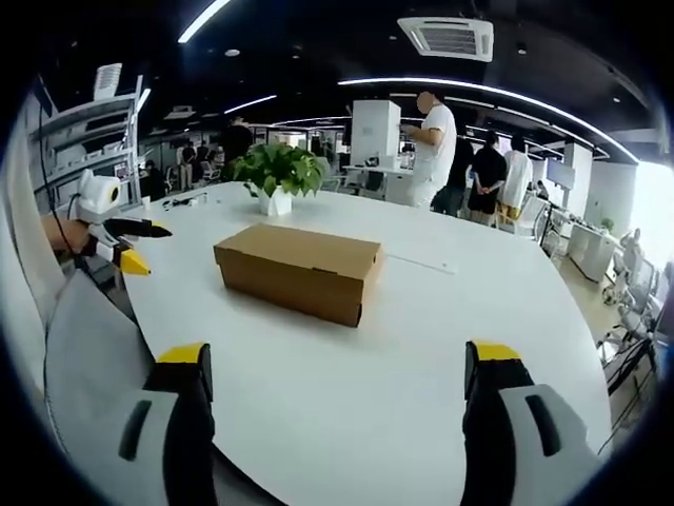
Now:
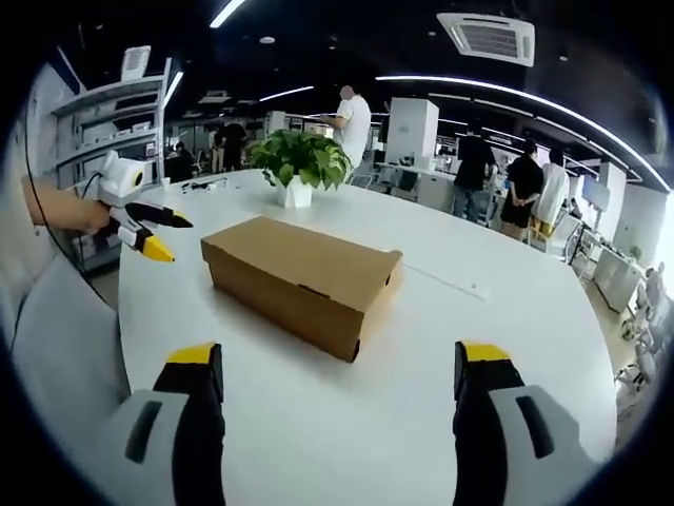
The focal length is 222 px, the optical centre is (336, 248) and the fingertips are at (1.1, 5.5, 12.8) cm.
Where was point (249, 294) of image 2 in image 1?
[261, 287]
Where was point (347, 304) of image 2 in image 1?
[350, 276]
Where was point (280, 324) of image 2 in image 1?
[292, 307]
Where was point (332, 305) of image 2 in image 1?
[338, 280]
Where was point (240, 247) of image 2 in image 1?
[252, 247]
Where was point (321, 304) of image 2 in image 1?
[330, 280]
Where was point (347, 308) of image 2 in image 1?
[350, 279]
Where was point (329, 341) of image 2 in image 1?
[336, 312]
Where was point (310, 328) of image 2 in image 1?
[319, 305]
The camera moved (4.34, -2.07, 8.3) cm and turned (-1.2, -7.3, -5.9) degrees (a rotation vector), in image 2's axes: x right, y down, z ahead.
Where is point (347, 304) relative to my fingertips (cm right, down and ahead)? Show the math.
Match in image 1: (350, 276)
Lens distortion: small
With the camera's turn undone = (350, 276) rotated by (1.2, 7.3, 5.9) degrees = (376, 274)
Disparity in y = 274 - 304 = -30 px
Pixels from centre = 274 - 248 = 26 px
Depth = (focal length × move down - pixels from centre × move ahead) / disparity = (222 × (-2.07) - 26 × 8.3) / (-30) = (-459.54 - 215.8) / (-30) = -675.34 / (-30) = 22.5 cm
Right of the camera = (x - centre x) × depth / focal length = (347 - 336) × 22.5 / 222 = 1.1 cm
Down from the camera = (y - centre y) × depth / focal length = (304 - 248) × 22.5 / 222 = 5.7 cm
Offset = (right, down, depth) - fingertips = (1.1, 5.7, 22.5) - (1.1, 5.5, 12.8) = (0.0, 0.2, 9.7) cm
If I closed now, would that point be between the fingertips? no
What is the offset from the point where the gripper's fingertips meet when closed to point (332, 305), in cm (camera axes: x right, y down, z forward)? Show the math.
Match in image 1: (338, 280)
Lens distortion: small
With the camera's turn undone = (338, 280) rotated by (1.2, 7.3, 5.9) degrees = (363, 277)
Disparity in x = 363 - 332 = 31 px
Pixels from centre = 363 - 336 = 27 px
Depth = (focal length × move right - pixels from centre × move ahead) / disparity = (222 × 4.34 - 27 × 8.3) / 31 = (963.48 - 224.1) / 31 = 739.38 / 31 = 23.9 cm
Right of the camera = (x - centre x) × depth / focal length = (332 - 336) × 23.9 / 222 = -0.4 cm
Down from the camera = (y - centre y) × depth / focal length = (305 - 248) × 23.9 / 222 = 6.1 cm
Offset = (right, down, depth) - fingertips = (-0.4, 6.1, 23.9) - (1.1, 5.5, 12.8) = (-1.5, 0.6, 11.1) cm
If I closed now, would that point be between the fingertips? no
